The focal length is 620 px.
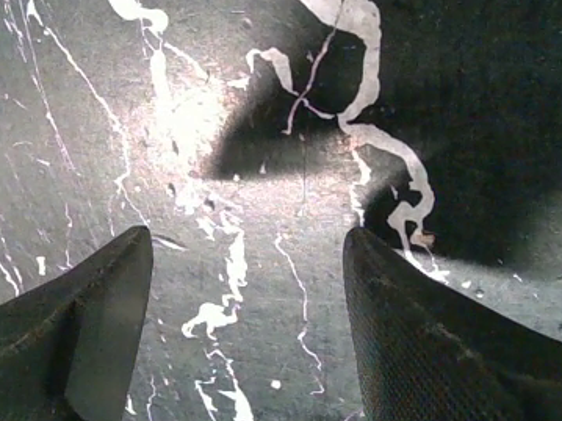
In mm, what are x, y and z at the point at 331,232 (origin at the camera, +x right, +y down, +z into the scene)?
(13, 5, 158)

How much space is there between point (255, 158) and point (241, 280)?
0.041 meters

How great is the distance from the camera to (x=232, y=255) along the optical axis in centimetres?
17.4

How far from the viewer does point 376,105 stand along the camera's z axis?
135 millimetres

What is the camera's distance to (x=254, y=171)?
0.155 meters

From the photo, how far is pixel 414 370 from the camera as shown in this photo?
0.086m

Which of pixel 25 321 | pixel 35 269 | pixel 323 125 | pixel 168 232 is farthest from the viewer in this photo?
pixel 35 269

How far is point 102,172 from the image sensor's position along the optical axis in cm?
17.3

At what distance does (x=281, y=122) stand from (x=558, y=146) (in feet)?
0.197

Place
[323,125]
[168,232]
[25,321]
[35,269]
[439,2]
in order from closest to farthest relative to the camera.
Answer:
[25,321], [439,2], [323,125], [168,232], [35,269]

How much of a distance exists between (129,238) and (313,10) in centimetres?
6.3

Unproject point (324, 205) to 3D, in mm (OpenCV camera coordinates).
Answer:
(11, -1, 154)

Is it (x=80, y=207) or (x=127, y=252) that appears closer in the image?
(x=127, y=252)

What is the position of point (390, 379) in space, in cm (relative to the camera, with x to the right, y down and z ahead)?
(1.7, 2.7, 10.0)

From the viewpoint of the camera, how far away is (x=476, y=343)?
0.262 feet

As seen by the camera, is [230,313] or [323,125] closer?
[323,125]

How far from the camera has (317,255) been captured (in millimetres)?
164

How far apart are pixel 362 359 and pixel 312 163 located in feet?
0.157

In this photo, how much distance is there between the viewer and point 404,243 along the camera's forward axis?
0.152m

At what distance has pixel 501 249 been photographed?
145 mm

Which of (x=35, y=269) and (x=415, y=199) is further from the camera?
(x=35, y=269)

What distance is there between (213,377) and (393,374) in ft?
0.393

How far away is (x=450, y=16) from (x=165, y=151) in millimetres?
80
